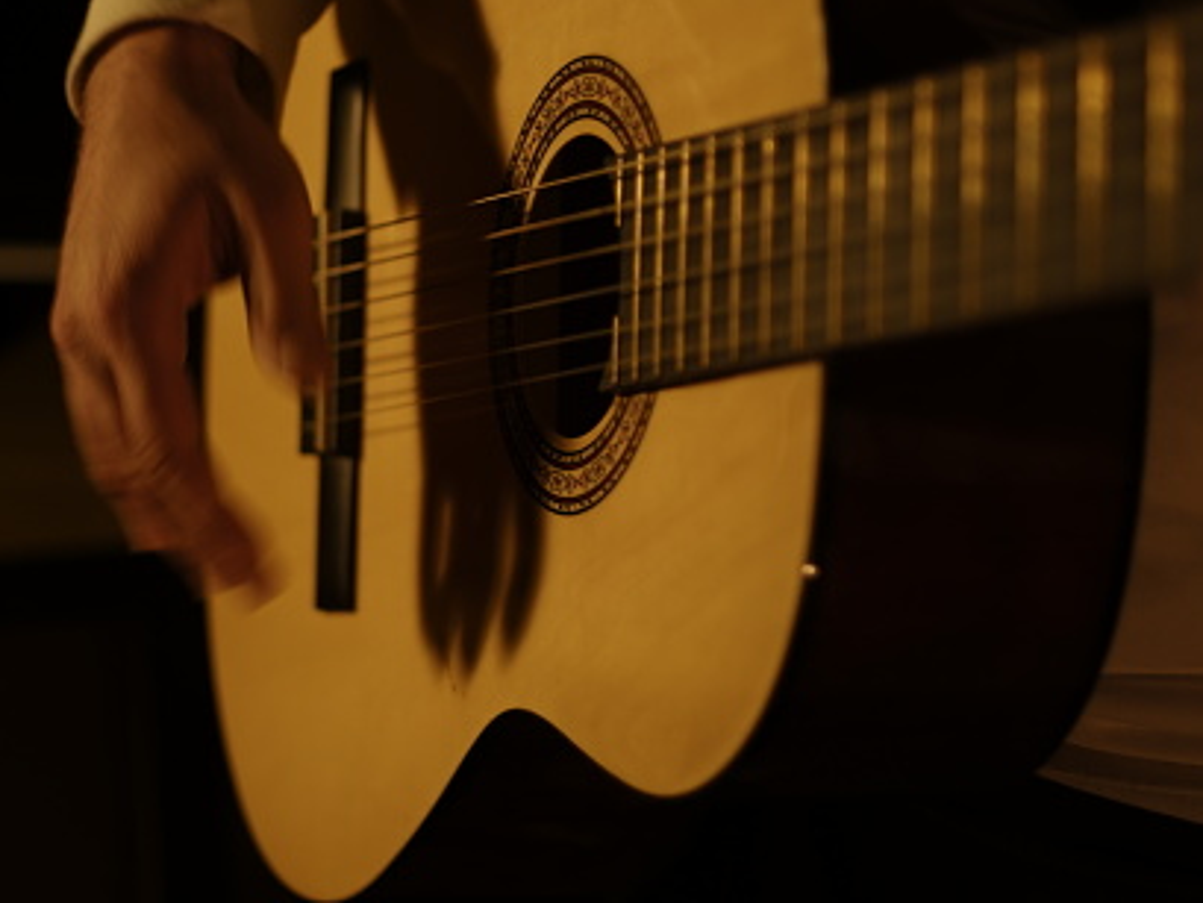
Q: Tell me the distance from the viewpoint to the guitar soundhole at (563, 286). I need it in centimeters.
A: Roughly 65.5 centimeters.
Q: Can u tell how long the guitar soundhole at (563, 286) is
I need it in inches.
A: Somewhere around 4.9 inches.
